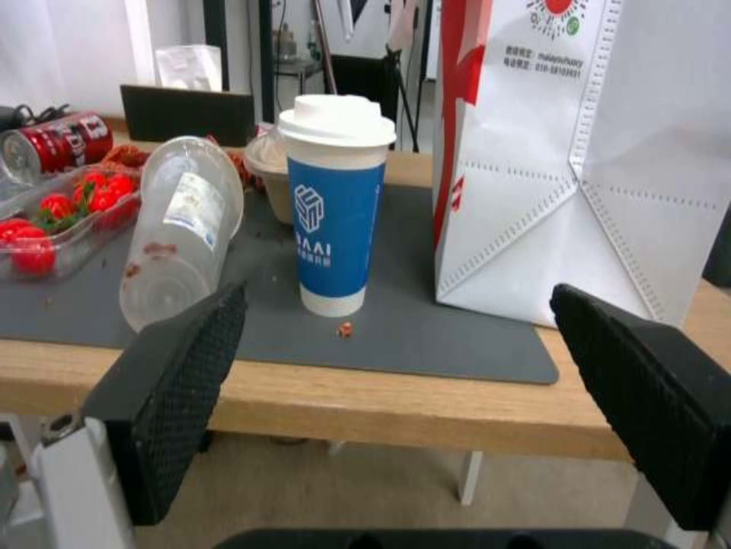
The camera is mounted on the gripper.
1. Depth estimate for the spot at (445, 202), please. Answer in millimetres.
332 mm
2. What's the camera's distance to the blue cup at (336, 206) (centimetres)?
26.6 cm
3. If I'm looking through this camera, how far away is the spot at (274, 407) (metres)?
0.231 m
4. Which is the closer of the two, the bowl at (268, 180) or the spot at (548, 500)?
the bowl at (268, 180)
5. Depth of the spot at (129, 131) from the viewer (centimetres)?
72.2 cm
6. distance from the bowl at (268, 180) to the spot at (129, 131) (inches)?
19.5 in
